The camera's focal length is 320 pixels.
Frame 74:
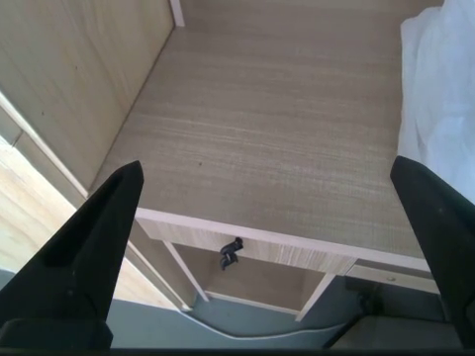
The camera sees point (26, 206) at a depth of 394 mm.
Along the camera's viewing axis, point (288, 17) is 550 mm out.
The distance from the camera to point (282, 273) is 915 mm.
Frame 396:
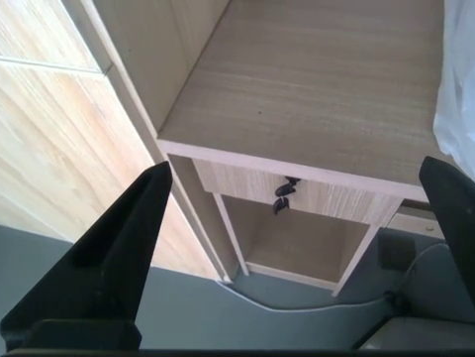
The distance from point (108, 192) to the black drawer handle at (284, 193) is 330 mm.
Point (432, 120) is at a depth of 395 mm.
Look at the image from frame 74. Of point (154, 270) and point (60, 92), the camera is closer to point (60, 92).
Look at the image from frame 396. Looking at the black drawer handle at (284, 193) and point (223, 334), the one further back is point (223, 334).
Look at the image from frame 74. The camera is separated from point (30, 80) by 269 mm.
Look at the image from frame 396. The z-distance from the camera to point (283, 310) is 976 mm.
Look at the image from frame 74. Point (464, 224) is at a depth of 88 mm.
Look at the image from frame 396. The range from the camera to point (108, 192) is 586 mm.
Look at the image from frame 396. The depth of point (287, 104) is 435 mm.
